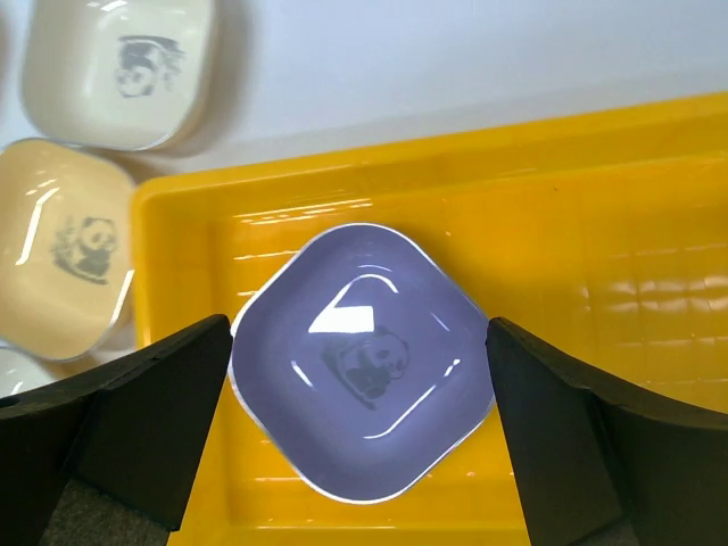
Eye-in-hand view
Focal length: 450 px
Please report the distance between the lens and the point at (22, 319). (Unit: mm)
I'd estimate 328 mm.
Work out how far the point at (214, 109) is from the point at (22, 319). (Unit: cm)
roughly 21.1 cm
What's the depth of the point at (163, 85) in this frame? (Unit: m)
Looks like 0.334 m.
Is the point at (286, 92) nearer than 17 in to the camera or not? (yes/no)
Yes.
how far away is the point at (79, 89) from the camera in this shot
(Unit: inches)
Around 13.7 in.
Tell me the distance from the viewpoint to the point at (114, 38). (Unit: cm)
About 34.3 cm from the camera.
